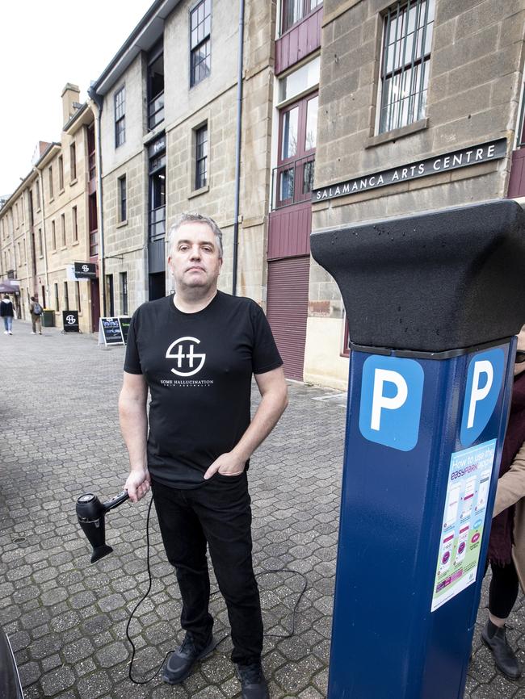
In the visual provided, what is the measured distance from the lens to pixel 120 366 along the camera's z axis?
11.2 meters

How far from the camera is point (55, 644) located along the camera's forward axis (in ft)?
7.23

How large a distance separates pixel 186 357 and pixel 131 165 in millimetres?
16113

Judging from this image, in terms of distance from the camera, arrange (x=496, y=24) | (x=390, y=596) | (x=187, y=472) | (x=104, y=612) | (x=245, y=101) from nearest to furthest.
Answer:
(x=390, y=596), (x=187, y=472), (x=104, y=612), (x=496, y=24), (x=245, y=101)

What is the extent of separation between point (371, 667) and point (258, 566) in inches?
62.9

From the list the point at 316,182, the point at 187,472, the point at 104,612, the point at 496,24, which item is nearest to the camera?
the point at 187,472

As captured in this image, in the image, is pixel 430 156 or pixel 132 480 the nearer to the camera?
pixel 132 480

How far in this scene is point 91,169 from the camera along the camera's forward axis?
20.1 meters

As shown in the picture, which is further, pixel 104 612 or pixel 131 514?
pixel 131 514

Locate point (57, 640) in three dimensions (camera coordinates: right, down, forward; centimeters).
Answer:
(-111, 158, 223)

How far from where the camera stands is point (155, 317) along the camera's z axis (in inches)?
74.7

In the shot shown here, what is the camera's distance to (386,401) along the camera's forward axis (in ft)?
4.09

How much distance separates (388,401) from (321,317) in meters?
7.28

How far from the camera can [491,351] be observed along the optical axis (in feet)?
4.16

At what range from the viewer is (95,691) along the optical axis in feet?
6.42

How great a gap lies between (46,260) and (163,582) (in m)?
28.3

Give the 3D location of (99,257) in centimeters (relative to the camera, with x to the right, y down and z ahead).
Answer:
(-716, -404, 1809)

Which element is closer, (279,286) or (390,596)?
(390,596)

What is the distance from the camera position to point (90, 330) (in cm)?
2105

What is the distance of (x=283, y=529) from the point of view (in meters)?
3.32

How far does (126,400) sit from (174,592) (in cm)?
143

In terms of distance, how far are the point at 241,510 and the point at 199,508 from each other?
191 millimetres

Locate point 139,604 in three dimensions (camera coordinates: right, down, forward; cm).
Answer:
(-74, 155, 248)
